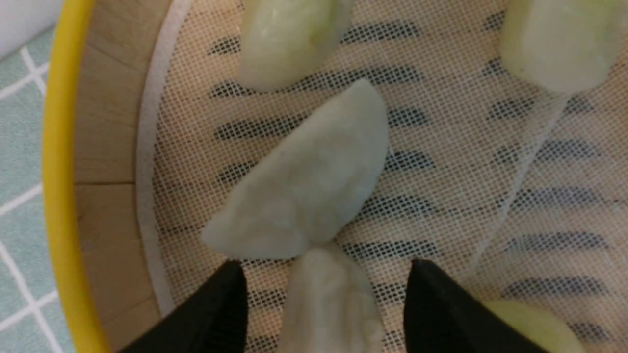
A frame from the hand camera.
> Depth of the larger whitish dumpling at (309, 186) from the viewer in cm? A rough figure will do.
12
> Please identify which of the spot at pixel (188, 319) and the spot at pixel (384, 152) is nearest the camera.
spot at pixel (188, 319)
> Could you estimate how far the spot at pixel (110, 199) is from the camera in cm? A rough figure will do.
12
